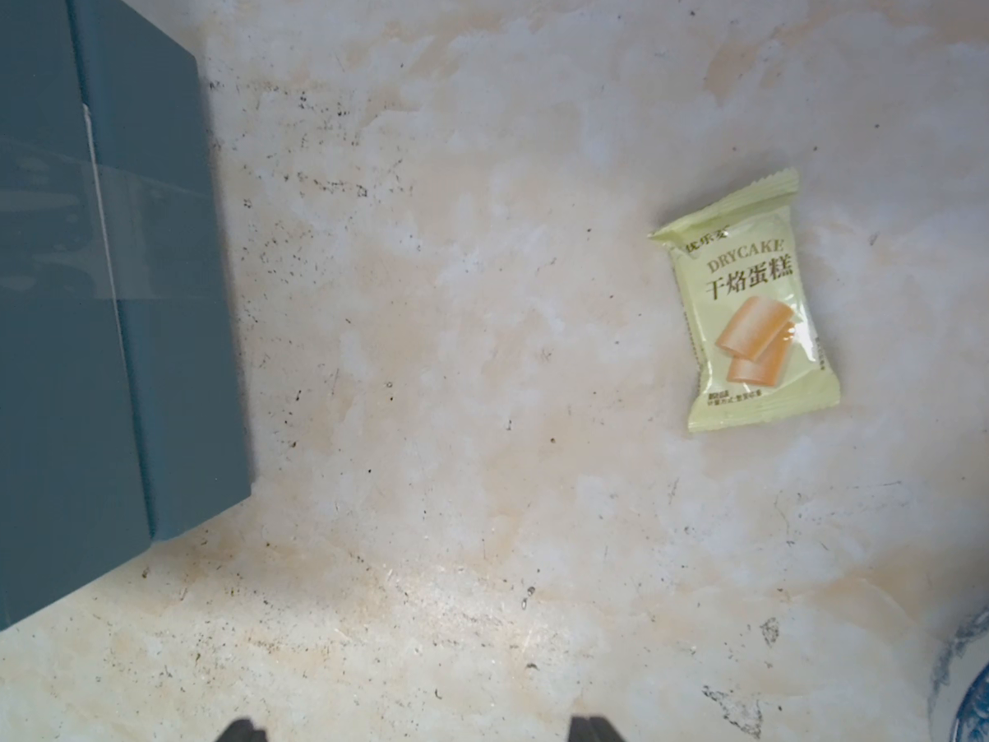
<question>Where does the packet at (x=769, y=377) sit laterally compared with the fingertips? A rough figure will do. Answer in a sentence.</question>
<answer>The TCP must translate sideways to align with the packet, by 128 millimetres right.</answer>
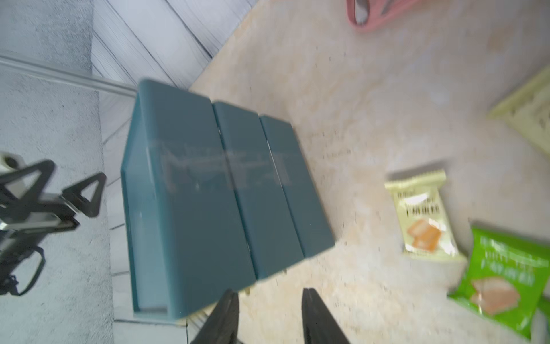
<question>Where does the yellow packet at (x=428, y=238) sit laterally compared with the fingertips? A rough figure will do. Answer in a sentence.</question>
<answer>The TCP must translate sideways to align with the yellow packet at (x=428, y=238), by 155 millimetres right.</answer>
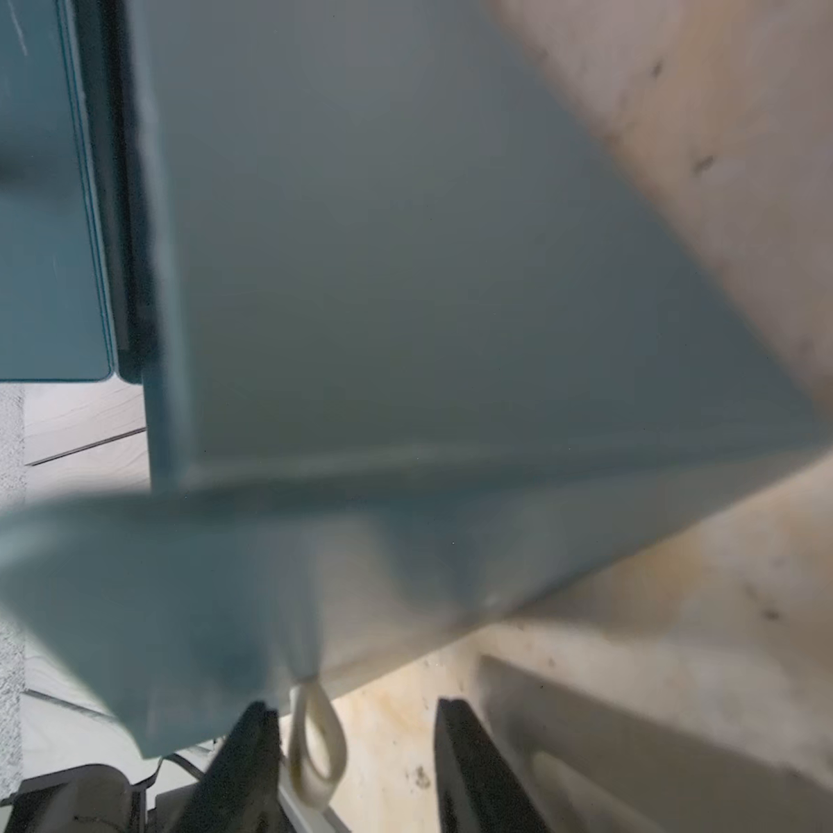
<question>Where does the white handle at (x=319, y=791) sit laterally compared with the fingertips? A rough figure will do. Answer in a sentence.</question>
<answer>The TCP must translate sideways to align with the white handle at (x=319, y=791), by 12 millimetres left.</answer>
